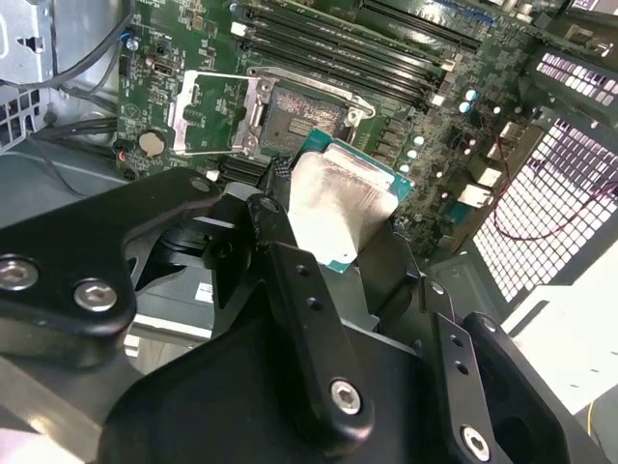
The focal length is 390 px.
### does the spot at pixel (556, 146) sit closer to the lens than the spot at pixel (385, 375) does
no

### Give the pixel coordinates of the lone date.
I don't see the lone date anywhere in the frame.

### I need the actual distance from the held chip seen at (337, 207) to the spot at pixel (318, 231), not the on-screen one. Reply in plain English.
Approximately 1.4 centimeters.

